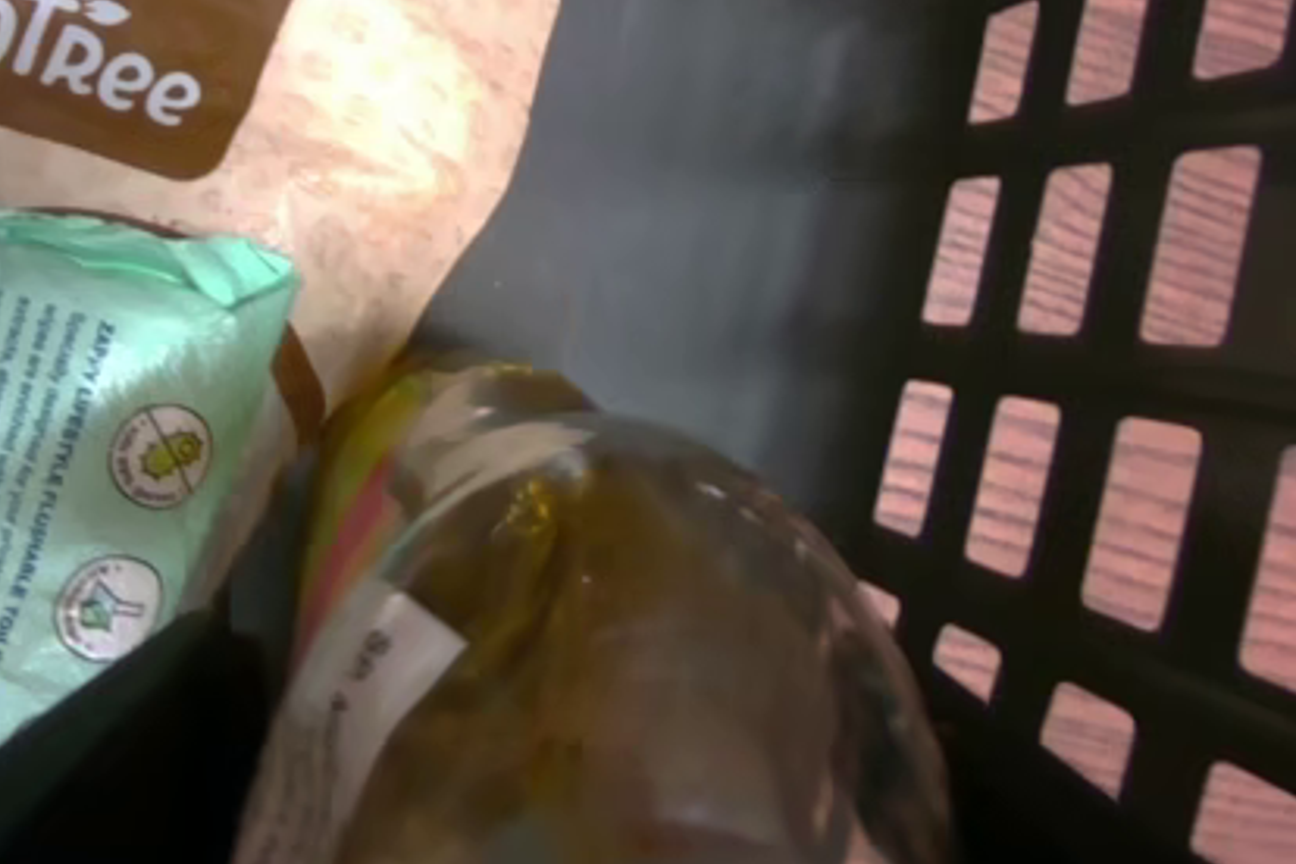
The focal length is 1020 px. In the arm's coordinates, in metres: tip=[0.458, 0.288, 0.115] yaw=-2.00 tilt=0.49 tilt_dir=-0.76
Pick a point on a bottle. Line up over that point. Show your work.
Bottle: at (605, 687)
Where the gripper would land: (524, 667)
Gap right in the image ≈ 0.002 m
Gap up in the image ≈ 0.008 m
Image right, in the arm's axes = (cos(yaw), sin(yaw)) = (cos(-2.00), sin(-2.00)) = (-0.416, -0.909)
Image up, in the arm's axes = (-sin(yaw), cos(yaw)) = (0.909, -0.416)
Move = gap right · image right + gap up · image up = 0.002 · (-0.416, -0.909) + 0.008 · (0.909, -0.416) = (0.006, -0.005) m
Target = tip + move = (0.458, 0.288) + (0.006, -0.005) = (0.464, 0.283) m
Length of the move = √(0.006² + (-0.005)²) = 0.008 m
Lined up before the move (within 0.02 m)? 0.008 < 0.02, so yes
